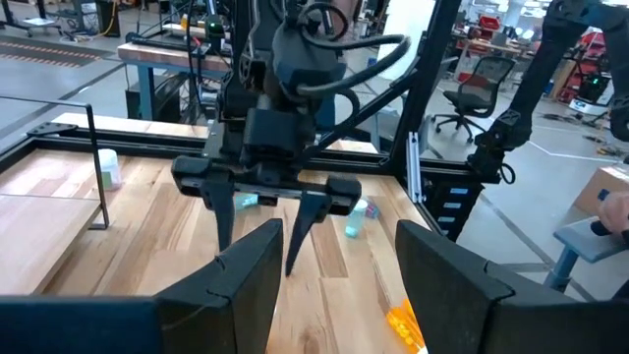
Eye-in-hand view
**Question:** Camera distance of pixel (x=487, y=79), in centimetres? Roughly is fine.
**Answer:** 347 centimetres or so.

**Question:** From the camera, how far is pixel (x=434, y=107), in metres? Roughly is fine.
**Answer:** That's 3.77 metres.

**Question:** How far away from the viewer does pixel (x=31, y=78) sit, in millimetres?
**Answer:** Close to 3010 millimetres.

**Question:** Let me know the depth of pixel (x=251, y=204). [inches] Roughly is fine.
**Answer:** Somewhere near 21 inches.

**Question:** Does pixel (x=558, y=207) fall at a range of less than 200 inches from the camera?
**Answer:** yep

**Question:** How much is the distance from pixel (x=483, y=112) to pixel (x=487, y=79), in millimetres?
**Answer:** About 366 millimetres, straight-line.

